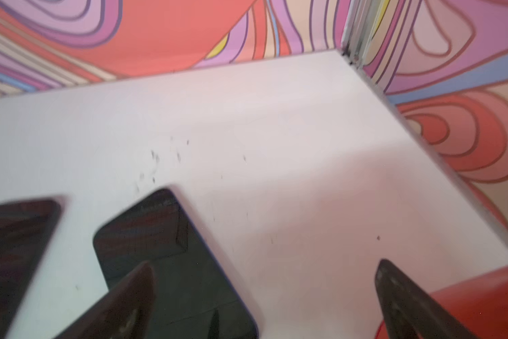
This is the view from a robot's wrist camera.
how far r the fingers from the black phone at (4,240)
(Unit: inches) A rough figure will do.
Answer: 9in
